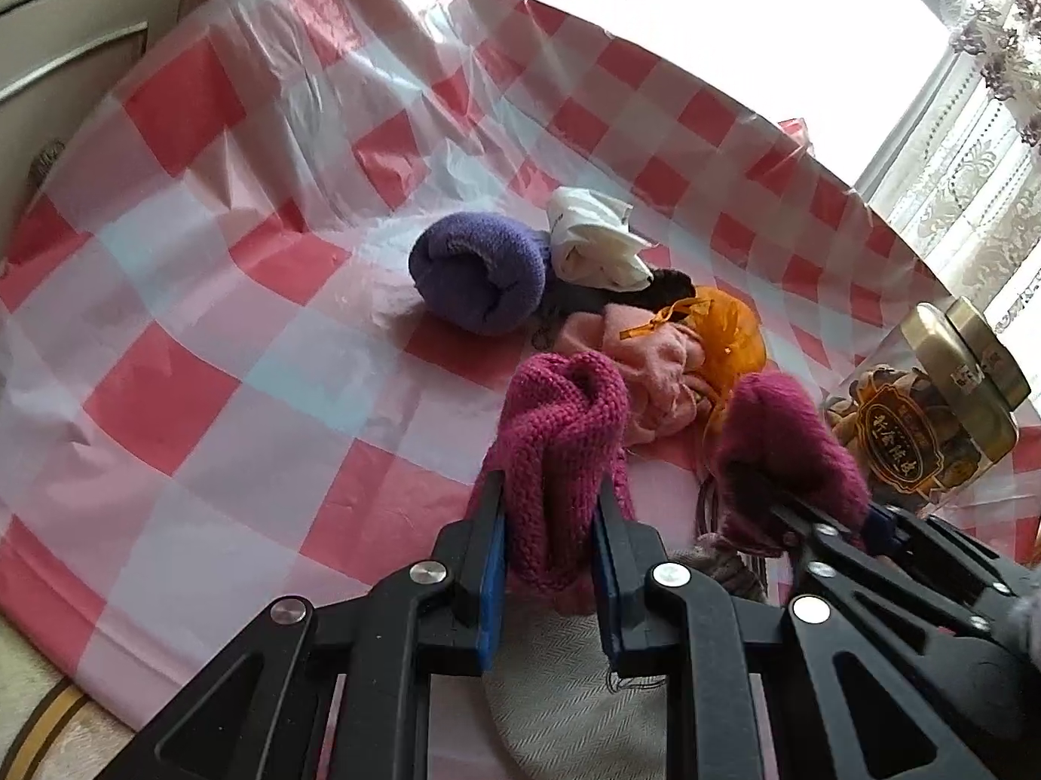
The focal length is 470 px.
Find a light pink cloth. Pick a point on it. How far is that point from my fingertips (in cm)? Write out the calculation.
Where the fingertips would meet: at (543, 483), depth ≈ 13.1 cm
Light pink cloth: at (656, 362), depth ≈ 20.4 cm
Forward = object depth - fingertip depth = 20.4 - 13.1 = 7.3 cm
Right of the fingertips ≈ 5.0 cm
Down from the fingertips ≈ -3.5 cm
Straight-line distance = sqrt(forward^2 + right^2 + down^2) = sqrt(7.3^2 + 5.0^2 + (-3.5)^2) = 9.5 cm
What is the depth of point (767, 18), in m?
0.432
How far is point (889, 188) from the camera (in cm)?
49.8
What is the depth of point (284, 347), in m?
0.185
